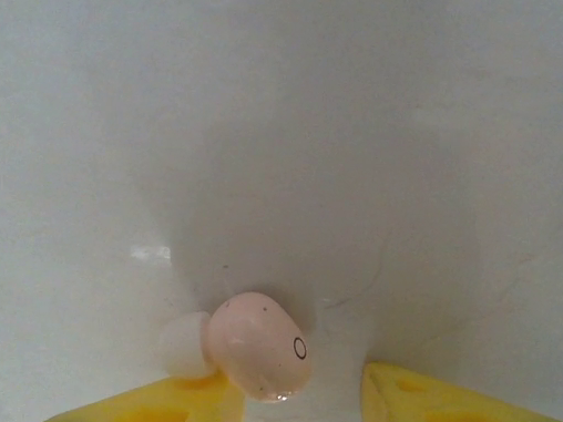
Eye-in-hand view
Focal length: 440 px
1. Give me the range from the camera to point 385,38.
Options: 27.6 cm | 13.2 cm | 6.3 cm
6.3 cm
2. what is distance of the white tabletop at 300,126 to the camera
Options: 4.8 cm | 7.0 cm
7.0 cm
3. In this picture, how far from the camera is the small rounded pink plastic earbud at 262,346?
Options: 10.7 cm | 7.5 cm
7.5 cm
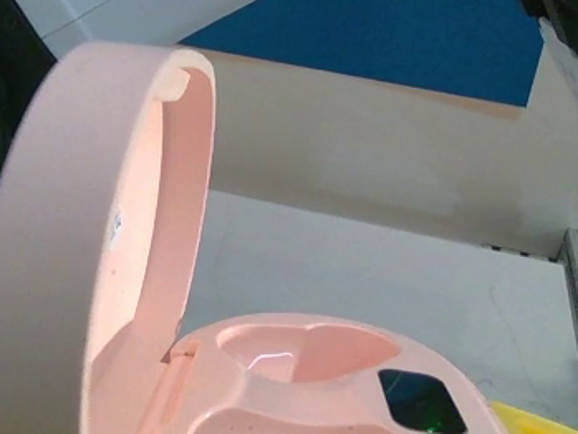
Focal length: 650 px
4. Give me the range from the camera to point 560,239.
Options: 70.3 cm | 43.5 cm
70.3 cm
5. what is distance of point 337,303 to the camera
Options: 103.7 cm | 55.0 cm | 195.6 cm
55.0 cm
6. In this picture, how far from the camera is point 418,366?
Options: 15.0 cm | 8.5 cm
8.5 cm
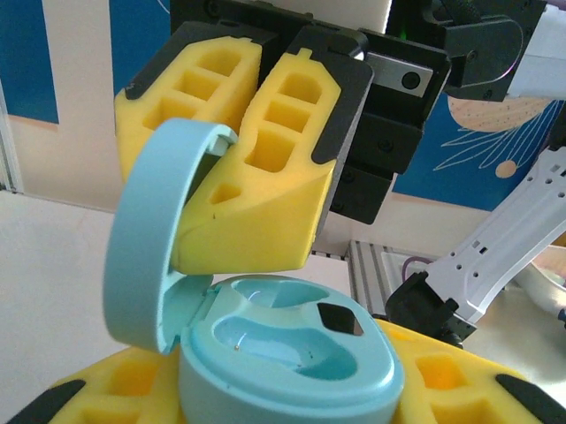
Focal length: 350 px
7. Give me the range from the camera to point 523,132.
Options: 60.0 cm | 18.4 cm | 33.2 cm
60.0 cm
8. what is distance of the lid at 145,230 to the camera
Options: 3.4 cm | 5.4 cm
5.4 cm
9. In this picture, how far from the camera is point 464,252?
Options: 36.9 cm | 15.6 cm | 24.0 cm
36.9 cm
